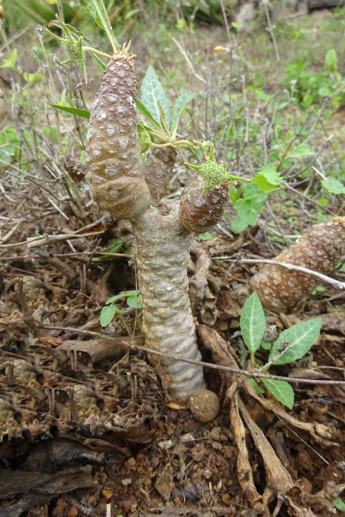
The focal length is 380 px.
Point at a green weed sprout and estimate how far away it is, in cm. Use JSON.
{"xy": [279, 348], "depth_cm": 22.3}
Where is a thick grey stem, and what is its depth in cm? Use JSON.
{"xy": [167, 296], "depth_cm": 19.9}
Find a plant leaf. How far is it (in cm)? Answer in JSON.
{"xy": [155, 95], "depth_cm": 20.0}
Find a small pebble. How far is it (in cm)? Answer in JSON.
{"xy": [204, 405], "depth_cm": 21.2}
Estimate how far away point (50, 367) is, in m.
0.212
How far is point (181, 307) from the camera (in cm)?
20.7
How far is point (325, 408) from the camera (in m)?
0.213
